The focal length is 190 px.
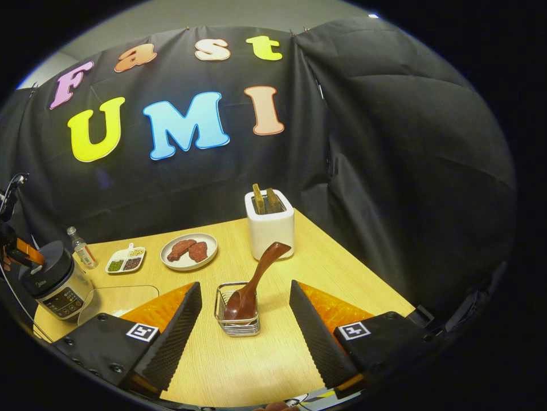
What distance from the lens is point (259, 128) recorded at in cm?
77.5

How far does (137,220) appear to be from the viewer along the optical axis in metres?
0.628

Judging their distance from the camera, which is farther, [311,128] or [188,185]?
[311,128]

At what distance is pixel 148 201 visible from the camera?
2.087 feet

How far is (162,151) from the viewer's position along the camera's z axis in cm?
60.6

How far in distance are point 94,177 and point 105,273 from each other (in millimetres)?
465

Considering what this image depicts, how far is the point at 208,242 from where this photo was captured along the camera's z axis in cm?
56.8

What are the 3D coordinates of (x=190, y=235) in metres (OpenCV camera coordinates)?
(-0.295, 0.123, 0.597)

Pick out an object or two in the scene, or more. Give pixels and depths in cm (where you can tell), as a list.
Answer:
- wire chopstick holder (237,325)
- white toaster (269,228): 44.2 cm
- small bottle (81,248)
- wooden spoon (255,274): 27.4 cm
- clear glass dish (118,299)
- closed rice cooker (53,279)

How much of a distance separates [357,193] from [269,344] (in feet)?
2.625

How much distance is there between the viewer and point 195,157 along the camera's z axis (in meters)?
0.681

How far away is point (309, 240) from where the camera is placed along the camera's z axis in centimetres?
57.7

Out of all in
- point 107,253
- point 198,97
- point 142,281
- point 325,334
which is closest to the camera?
point 325,334

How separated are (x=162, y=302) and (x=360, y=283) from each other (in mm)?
428

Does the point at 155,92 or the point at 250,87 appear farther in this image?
the point at 250,87

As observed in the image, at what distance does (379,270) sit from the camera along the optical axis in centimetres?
71.1

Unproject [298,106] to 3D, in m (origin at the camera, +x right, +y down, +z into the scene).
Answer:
(0.156, -0.586, 0.823)

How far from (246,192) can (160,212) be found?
401 mm
